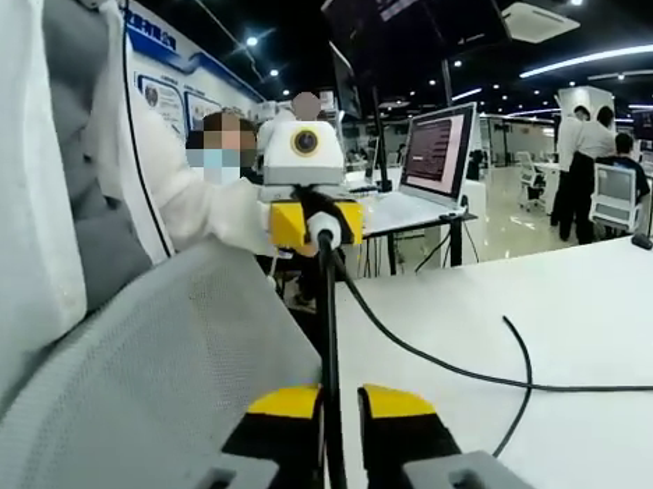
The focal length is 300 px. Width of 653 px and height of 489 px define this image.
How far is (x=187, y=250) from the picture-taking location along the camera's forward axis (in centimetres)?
30.4

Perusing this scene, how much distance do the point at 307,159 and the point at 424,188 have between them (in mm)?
548

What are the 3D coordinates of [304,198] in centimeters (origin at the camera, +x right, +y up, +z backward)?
(-2.0, 4.1, -26.0)

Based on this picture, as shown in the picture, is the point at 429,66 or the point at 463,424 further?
the point at 429,66

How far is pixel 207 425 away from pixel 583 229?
3750 mm

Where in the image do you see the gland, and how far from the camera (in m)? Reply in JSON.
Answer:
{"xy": [323, 240], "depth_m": 0.164}

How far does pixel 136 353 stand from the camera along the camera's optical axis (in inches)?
7.56

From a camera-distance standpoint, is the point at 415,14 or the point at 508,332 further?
the point at 415,14

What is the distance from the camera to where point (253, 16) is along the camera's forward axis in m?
2.540

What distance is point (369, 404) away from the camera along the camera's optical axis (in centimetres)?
9.0

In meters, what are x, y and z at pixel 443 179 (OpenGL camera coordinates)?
(0.276, 0.160, -0.653)

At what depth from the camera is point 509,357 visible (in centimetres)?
34.8

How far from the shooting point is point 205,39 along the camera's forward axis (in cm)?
254.6

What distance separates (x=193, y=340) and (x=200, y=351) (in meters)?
0.013

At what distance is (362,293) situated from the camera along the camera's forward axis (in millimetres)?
629

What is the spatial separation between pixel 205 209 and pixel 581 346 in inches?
23.26

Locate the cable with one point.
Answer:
(328, 340)

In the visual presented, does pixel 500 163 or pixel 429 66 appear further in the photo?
pixel 500 163

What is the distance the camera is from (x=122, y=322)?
18.9cm
